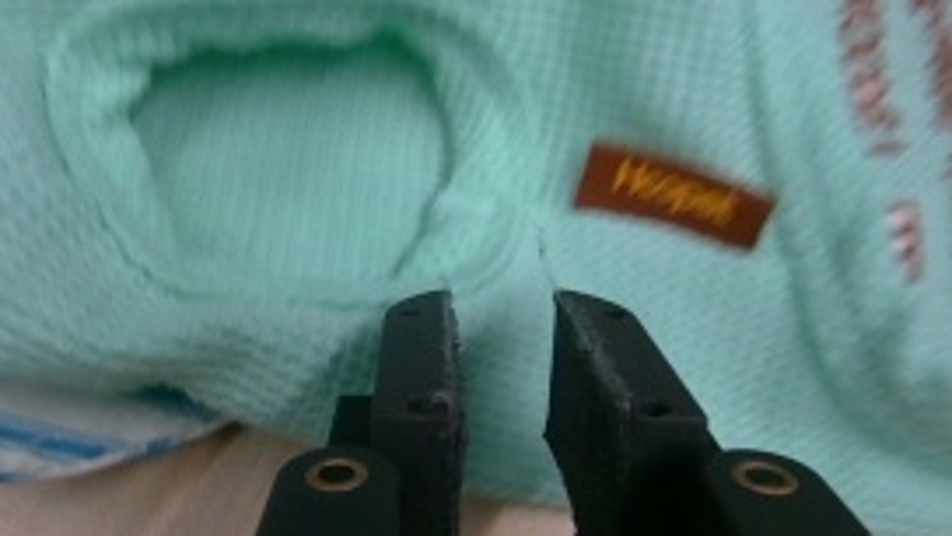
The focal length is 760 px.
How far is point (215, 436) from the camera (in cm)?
10.9
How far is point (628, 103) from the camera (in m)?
0.119
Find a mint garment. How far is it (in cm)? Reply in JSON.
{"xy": [253, 134], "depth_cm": 11.0}
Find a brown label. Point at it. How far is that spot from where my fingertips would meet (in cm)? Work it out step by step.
Where the fingertips would meet: pixel (502, 359), depth ~ 11.4 cm
Brown label: pixel (642, 183), depth ~ 11.8 cm
Forward = object depth - fingertip depth = 11.8 - 11.4 = 0.4 cm
Right of the fingertips ~ 2.2 cm
Down from the fingertips ~ -2.7 cm
Distance = sqrt(forward**2 + right**2 + down**2) = sqrt(0.4**2 + 2.2**2 + (-2.7)**2) = 3.5 cm
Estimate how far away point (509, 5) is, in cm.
12.1
